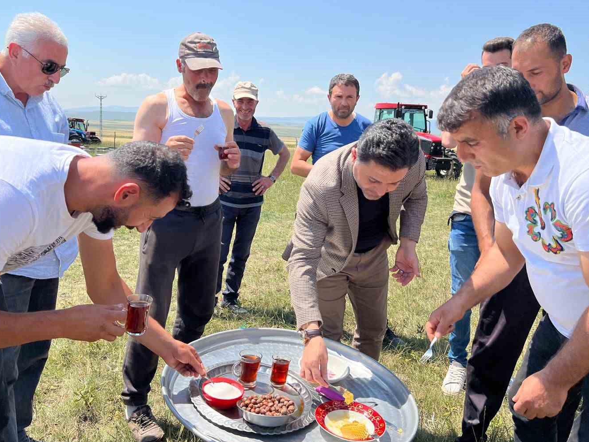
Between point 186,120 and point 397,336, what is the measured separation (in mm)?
2743

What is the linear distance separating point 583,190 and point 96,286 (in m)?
1.98

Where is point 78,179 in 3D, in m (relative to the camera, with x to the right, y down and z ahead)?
(-0.73, -0.14, 1.68)

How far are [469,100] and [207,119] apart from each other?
1861 millimetres

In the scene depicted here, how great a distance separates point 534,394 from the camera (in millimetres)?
1754

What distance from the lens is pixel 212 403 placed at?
2067 mm

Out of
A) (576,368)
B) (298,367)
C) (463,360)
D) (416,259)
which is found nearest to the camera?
(576,368)

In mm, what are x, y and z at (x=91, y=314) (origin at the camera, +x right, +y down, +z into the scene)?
(-717, 330, 1761)

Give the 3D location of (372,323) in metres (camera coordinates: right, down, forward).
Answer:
(0.51, 0.68, 3.35)

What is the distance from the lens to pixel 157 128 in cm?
308

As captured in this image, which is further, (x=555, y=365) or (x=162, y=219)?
(x=162, y=219)

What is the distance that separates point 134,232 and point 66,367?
4.91 metres

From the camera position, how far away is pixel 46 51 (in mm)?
2417

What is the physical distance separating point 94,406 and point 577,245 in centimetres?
293

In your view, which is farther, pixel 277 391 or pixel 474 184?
pixel 474 184

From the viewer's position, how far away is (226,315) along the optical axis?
4889 millimetres

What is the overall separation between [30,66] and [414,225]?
2347mm

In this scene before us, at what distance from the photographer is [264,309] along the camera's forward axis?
5115mm

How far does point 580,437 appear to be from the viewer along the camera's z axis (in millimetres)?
1861

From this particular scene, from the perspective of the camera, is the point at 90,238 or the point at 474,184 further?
the point at 474,184

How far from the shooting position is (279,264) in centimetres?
675

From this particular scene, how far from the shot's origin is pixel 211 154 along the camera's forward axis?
10.6 ft

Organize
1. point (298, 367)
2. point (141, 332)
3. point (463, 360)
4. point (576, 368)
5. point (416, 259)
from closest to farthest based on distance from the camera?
point (576, 368) < point (141, 332) < point (298, 367) < point (416, 259) < point (463, 360)
